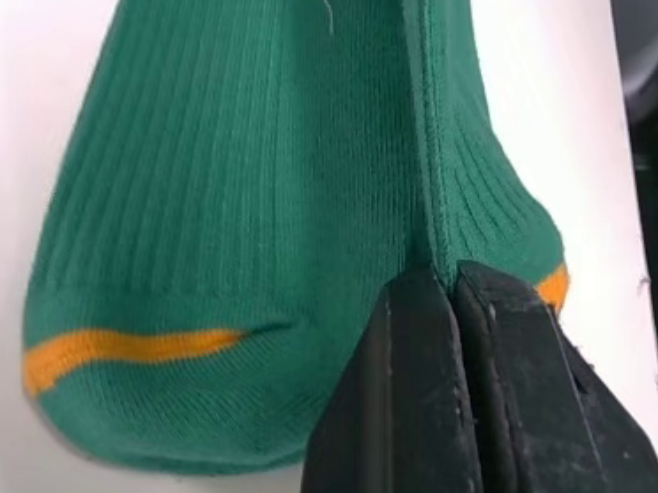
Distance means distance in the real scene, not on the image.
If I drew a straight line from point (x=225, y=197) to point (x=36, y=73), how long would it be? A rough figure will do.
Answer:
2 in.
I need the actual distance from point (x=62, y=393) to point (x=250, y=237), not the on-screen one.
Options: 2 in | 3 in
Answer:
2 in
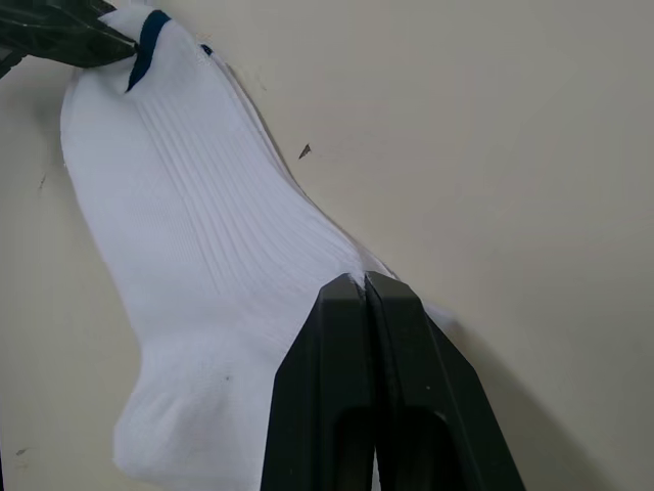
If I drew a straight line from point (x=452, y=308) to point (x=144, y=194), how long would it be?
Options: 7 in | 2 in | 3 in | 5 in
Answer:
5 in
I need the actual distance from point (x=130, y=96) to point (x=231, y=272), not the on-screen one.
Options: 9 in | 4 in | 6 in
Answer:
4 in
